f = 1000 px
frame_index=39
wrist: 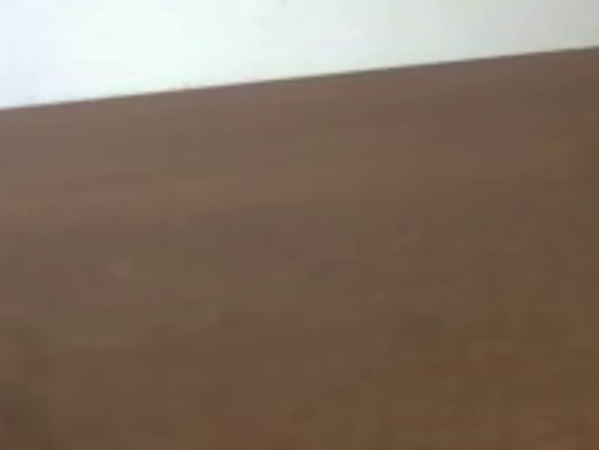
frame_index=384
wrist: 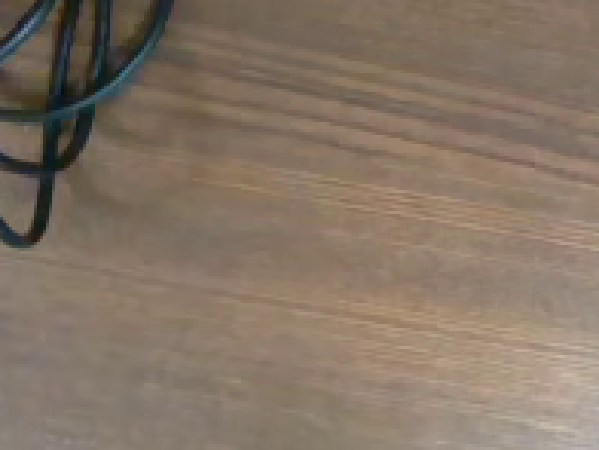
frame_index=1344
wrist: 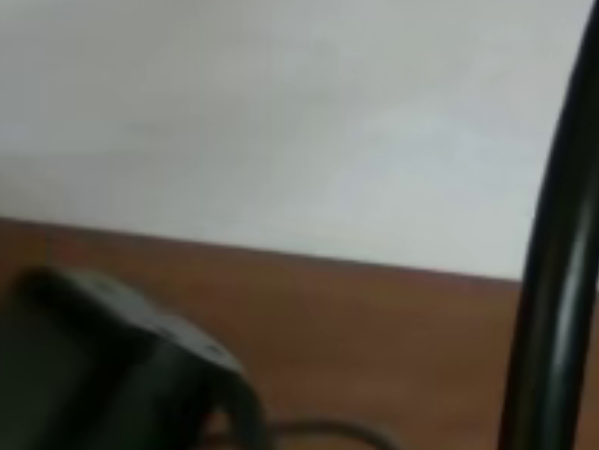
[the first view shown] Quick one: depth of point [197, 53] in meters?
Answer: 0.636
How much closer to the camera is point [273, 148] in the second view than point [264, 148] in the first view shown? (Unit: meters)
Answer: 0.138
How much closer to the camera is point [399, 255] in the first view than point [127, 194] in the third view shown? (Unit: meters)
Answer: 0.272
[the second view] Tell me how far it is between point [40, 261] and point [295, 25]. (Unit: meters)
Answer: 0.141
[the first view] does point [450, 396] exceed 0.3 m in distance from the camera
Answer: Yes.
